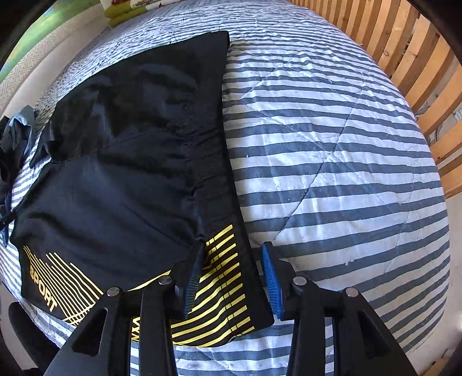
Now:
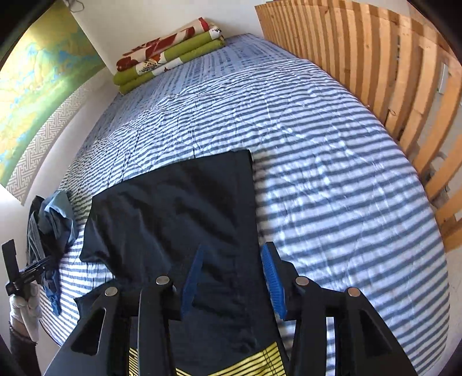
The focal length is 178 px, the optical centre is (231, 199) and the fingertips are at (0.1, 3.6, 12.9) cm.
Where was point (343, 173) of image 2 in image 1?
[328, 67]
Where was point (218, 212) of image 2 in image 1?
[181, 74]
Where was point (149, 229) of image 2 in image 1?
[101, 103]
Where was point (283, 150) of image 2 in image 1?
[264, 42]
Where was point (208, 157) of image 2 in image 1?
[184, 41]
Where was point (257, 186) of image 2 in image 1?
[230, 59]
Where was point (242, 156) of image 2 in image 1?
[220, 36]
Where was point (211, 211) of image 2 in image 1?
[173, 74]
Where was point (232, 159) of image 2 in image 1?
[209, 42]
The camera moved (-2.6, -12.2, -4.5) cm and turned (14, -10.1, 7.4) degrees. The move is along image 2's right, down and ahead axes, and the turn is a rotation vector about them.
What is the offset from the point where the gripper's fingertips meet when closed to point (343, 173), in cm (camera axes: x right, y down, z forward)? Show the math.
Same point in image 1: (328, 67)
Lens distortion: too large to triangulate
Estimated depth ~ 23.7 cm
Right of the camera ~ 17.5 cm
Down from the camera ~ -4.0 cm
Offset = (right, down, depth) - fingertips = (17.5, -4.0, 23.7) - (0.1, 3.6, 12.9) = (17.4, -7.6, 10.8) cm
Would closing now pinch that exact spot? no
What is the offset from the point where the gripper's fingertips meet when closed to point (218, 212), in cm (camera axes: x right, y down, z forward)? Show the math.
Same point in image 1: (181, 74)
Lens distortion: too large to triangulate
Estimated depth ~ 26.1 cm
Right of the camera = (x - centre x) * depth / focal length = (218 - 231) * 26.1 / 178 = -1.9 cm
Down from the camera = (y - centre y) * depth / focal length = (212 - 199) * 26.1 / 178 = 1.9 cm
Offset = (right, down, depth) - fingertips = (-1.9, 1.9, 26.1) - (0.1, 3.6, 12.9) = (-2.0, -1.7, 13.2) cm
Would closing now pinch that exact spot? no
